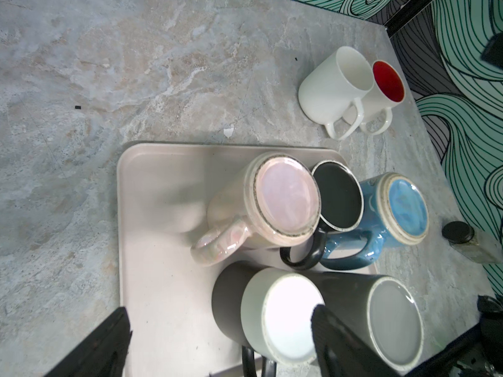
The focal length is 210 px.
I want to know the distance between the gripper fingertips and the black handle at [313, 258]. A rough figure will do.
18cm
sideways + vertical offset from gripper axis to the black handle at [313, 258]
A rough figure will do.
right: 11cm and down: 8cm
